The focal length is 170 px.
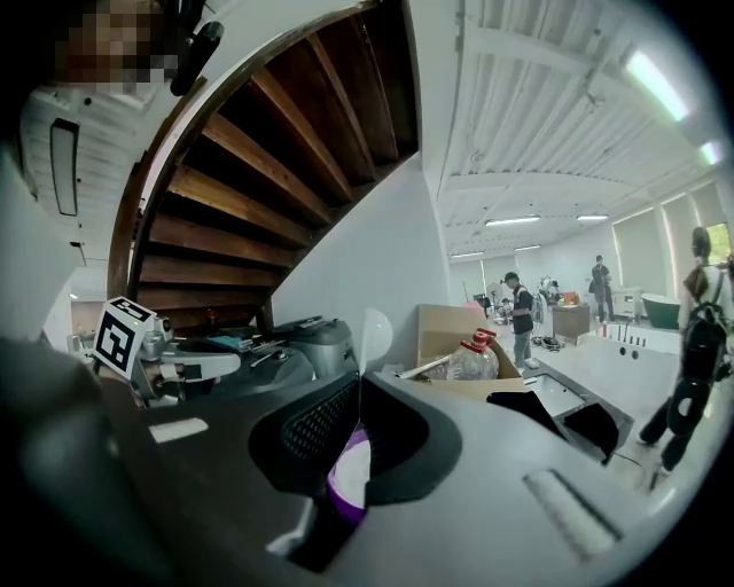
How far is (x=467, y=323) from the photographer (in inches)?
47.63

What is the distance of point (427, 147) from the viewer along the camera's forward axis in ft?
3.698

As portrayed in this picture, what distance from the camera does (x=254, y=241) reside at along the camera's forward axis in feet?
3.752

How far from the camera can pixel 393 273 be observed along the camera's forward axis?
4.693 feet

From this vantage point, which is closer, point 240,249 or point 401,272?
point 240,249

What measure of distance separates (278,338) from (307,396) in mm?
1076

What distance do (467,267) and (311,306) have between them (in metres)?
4.986

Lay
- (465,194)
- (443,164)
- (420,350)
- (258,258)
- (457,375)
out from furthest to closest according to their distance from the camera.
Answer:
(465,194), (443,164), (258,258), (420,350), (457,375)

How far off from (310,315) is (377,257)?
0.837 metres

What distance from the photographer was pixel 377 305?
1.459m

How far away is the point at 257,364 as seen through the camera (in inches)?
17.47

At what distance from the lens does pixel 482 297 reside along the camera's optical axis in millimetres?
4902

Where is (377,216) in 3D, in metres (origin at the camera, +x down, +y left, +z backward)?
(-0.619, -0.117, -1.438)

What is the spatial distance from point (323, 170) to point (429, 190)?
0.949 m

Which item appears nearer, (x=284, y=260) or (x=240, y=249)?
(x=240, y=249)

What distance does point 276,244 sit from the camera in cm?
136.8

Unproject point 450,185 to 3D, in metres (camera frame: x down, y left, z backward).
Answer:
(-1.253, -1.052, -1.817)
